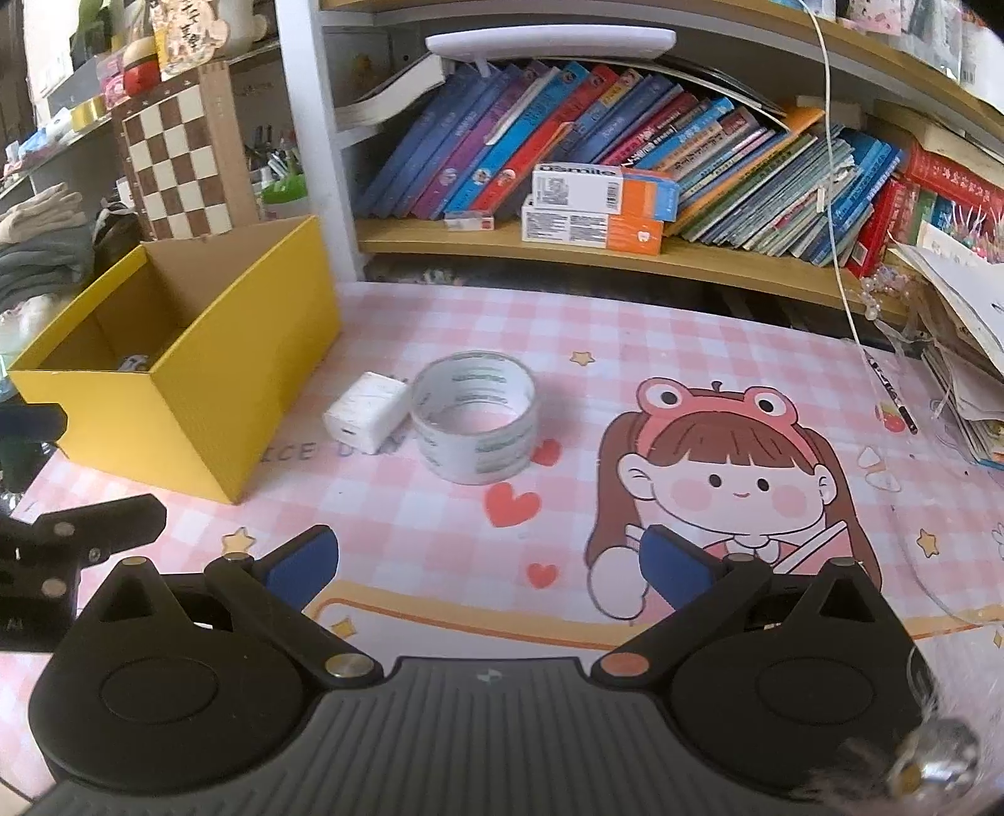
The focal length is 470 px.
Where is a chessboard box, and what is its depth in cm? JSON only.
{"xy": [176, 156], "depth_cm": 32.6}
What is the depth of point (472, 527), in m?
0.27
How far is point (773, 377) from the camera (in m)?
0.36
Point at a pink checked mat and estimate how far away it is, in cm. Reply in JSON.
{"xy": [628, 353], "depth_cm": 38.7}
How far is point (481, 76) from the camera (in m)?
0.40
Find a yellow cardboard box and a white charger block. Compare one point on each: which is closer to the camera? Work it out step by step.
Yellow cardboard box: pixel (181, 400), depth ≈ 22.9 cm
White charger block: pixel (366, 412), depth ≈ 30.6 cm
Comparison: 22.9 < 30.6
Answer: yellow cardboard box
